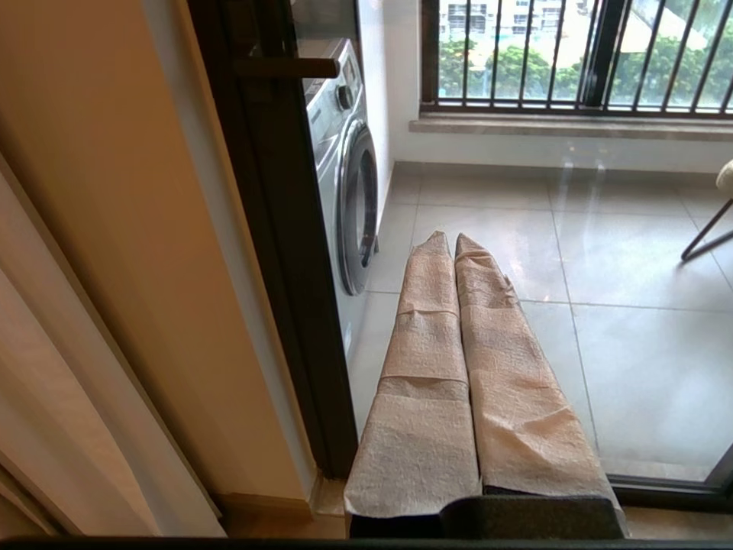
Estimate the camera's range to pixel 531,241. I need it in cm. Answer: 188.6
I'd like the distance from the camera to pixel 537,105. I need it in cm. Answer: 209.4
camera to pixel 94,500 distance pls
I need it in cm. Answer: 86.0
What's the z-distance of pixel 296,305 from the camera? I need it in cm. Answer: 88.1
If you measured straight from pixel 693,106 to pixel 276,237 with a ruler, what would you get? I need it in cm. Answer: 200.6
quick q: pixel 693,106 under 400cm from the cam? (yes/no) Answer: yes
